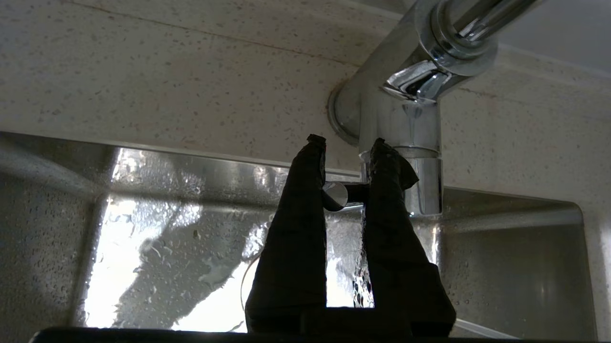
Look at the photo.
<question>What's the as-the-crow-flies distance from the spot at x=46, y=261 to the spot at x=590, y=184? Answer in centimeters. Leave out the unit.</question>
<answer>47.9</answer>
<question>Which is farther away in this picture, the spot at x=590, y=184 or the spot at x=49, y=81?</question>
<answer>spot at x=590, y=184</answer>
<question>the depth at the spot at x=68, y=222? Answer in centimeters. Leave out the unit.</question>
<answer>28.8</answer>
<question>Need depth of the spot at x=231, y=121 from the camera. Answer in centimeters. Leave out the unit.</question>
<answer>20.5</answer>
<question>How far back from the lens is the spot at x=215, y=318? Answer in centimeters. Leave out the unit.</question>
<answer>37.3</answer>
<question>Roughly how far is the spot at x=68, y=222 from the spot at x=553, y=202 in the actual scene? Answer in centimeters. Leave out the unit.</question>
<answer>44.1</answer>
